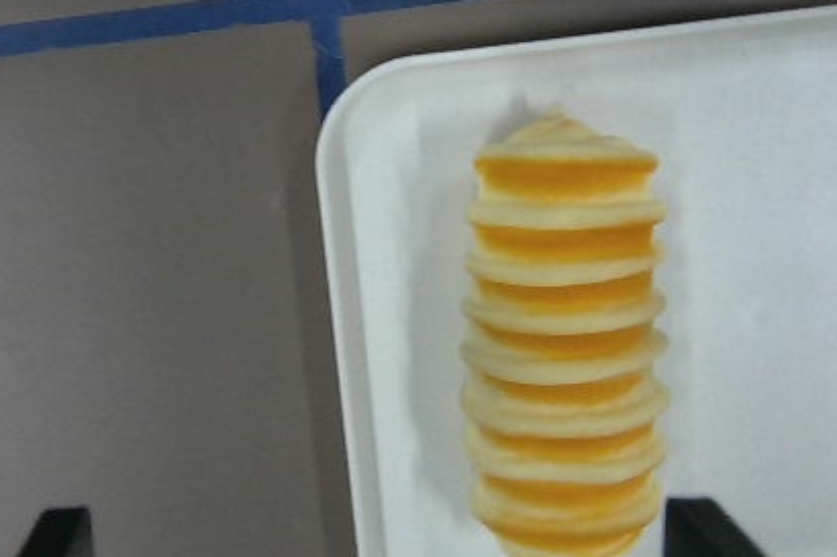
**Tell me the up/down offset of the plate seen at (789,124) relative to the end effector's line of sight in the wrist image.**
2.4 inches up

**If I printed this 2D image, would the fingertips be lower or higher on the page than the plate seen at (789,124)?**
lower

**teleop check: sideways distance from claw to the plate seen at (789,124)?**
6.1 inches to the right

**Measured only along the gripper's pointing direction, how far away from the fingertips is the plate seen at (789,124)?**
6.7 inches

